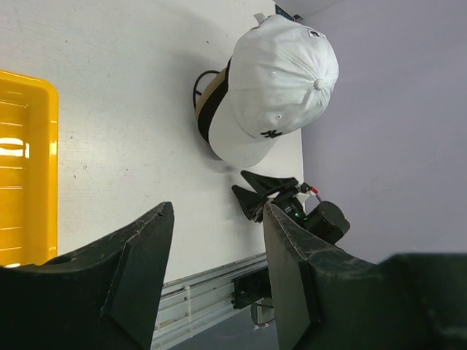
**How far off is the white hat from whoever took this picture?
A. 16.4 in
B. 33.9 in
C. 7.9 in**
A.

**State whether the white hat appears left or right of the gripper.
A. left
B. right**
B.

